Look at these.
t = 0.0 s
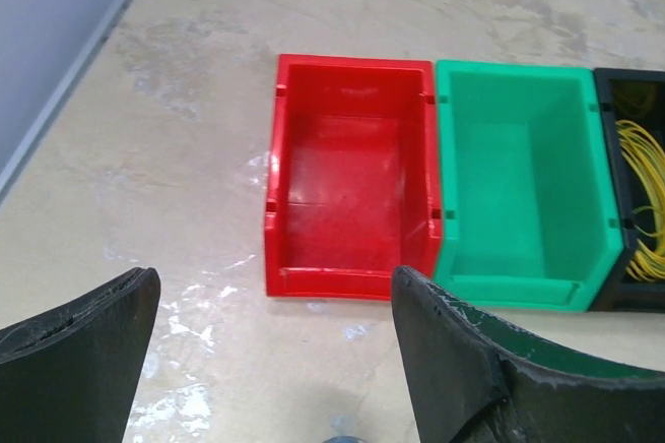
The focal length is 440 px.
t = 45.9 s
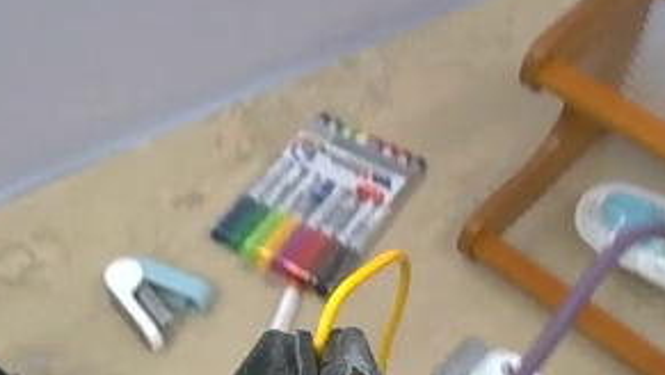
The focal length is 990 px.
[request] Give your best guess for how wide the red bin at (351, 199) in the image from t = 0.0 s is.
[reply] 120 mm
